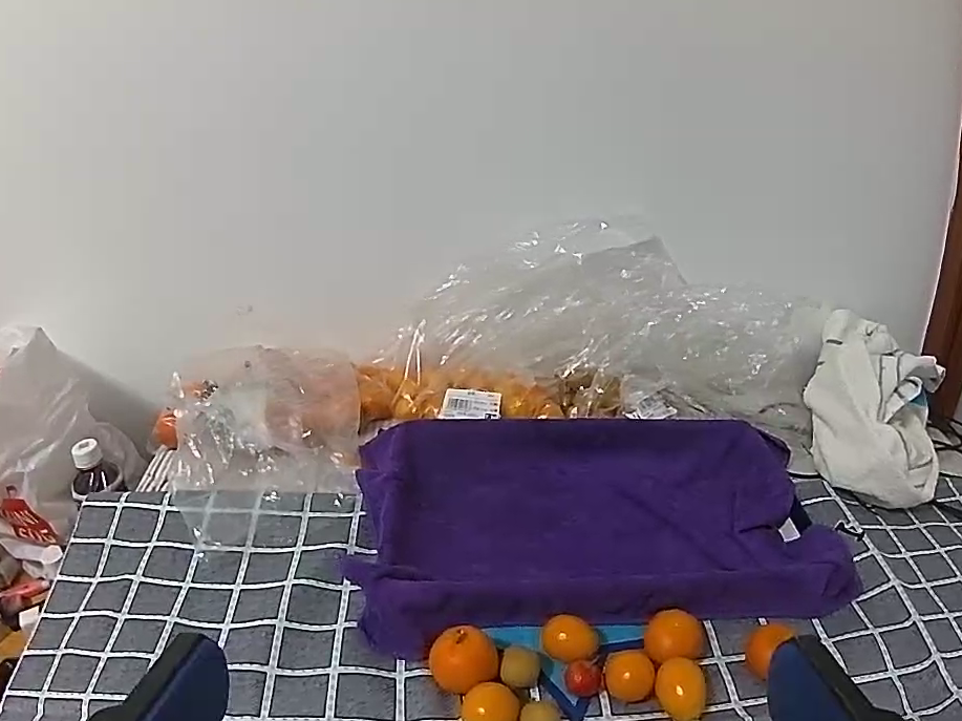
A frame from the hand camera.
where is the bigger mandarin at <460, 656> relative to the purple towel at <605, 520> in camera left/right, up/down, forward/back terms? (in inches) Roughly is fine. Positive means right and down and forward.
-4, 3, -6
Is the bigger mandarin too wide for gripper fingers that max out at 3 in? (yes/no)
no
